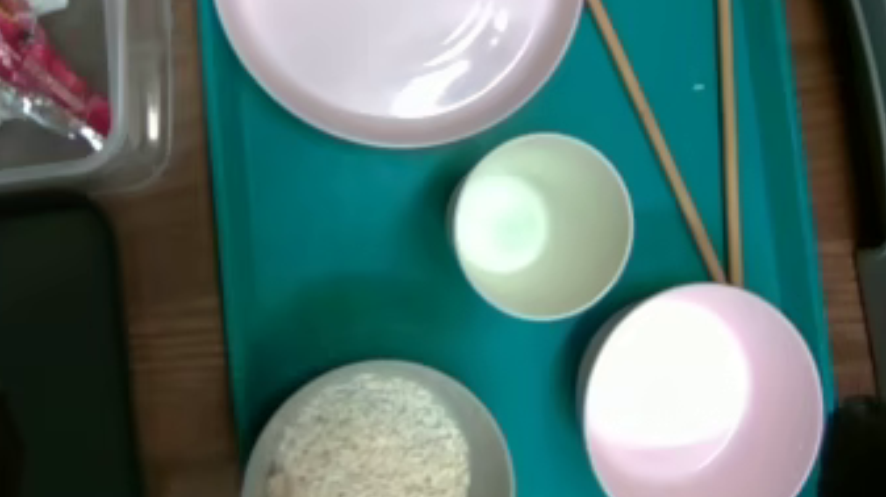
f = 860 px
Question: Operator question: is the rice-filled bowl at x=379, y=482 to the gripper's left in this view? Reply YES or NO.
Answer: YES.

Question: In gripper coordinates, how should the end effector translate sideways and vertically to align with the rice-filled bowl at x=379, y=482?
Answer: It's 2.2 cm to the left and 25.8 cm down in the gripper's frame.

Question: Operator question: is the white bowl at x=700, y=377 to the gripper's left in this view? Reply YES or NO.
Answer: NO.

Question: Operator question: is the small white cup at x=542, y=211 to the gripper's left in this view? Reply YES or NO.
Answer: NO.

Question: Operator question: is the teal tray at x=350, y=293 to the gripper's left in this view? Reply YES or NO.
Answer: YES.

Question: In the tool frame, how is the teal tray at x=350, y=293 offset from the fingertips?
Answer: In the end effector's frame, the offset from the fingertips to the teal tray at x=350, y=293 is 3.7 cm to the left, 18.8 cm down and 27.3 cm forward.

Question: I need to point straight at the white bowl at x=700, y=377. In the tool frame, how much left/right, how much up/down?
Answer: The in-plane displacement from the gripper axis to the white bowl at x=700, y=377 amounts to 14.2 cm to the right and 23.9 cm down.

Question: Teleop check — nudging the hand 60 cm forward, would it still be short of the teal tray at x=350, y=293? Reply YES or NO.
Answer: NO.

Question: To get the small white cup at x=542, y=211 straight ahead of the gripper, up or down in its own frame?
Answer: To aim directly at the small white cup at x=542, y=211, the end effector must shift, in its own frame, down.

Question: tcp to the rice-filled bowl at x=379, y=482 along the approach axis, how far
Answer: Around 21.8 cm to go.

